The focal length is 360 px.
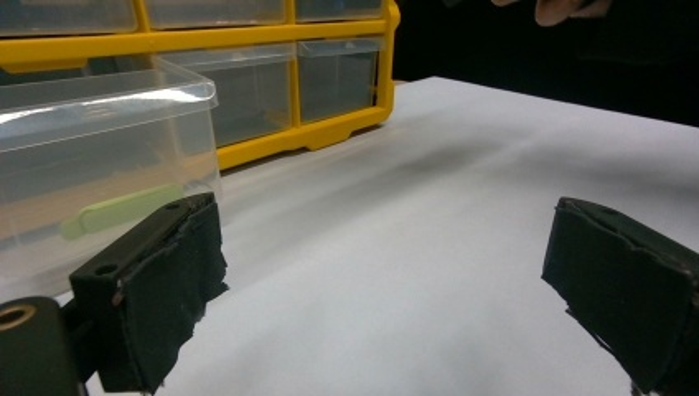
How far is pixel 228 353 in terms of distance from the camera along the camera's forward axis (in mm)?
167

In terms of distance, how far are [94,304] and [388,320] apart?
5.80 inches

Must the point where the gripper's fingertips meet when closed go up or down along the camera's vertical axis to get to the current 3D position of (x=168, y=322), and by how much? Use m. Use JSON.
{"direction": "down", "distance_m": 0.018}

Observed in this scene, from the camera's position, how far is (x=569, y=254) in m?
0.087

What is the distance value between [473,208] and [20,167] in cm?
27.4

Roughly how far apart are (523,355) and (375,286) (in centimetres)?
8.2

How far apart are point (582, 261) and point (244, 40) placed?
28.4cm

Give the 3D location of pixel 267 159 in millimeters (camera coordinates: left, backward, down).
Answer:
(81, -354, -39)

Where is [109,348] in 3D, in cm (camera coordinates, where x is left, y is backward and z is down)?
(4.3, -6.3, 2.7)

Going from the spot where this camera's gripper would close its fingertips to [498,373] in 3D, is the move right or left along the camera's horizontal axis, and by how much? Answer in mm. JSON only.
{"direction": "right", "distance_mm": 58}

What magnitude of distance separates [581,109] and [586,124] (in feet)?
0.240

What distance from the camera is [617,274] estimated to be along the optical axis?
73 millimetres

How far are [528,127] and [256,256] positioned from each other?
38.3 cm

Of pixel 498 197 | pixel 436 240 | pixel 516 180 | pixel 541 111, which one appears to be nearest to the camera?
pixel 436 240

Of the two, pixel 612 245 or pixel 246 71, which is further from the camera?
pixel 246 71

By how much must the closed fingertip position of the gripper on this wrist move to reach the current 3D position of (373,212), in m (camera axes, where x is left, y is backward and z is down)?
(-0.009, -0.163, 0.003)

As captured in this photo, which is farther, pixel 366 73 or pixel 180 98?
pixel 366 73

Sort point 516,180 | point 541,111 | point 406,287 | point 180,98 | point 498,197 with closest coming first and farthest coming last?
1. point 180,98
2. point 406,287
3. point 498,197
4. point 516,180
5. point 541,111

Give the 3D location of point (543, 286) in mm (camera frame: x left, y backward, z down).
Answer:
(-114, -210, 52)

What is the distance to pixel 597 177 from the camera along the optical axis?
1.105 feet

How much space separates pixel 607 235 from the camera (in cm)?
7.6

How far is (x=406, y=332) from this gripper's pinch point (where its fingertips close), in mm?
92

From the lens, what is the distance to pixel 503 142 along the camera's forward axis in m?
0.406

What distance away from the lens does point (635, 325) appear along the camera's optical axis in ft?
0.229

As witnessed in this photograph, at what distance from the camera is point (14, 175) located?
0.513ft

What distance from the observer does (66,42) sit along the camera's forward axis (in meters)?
0.214
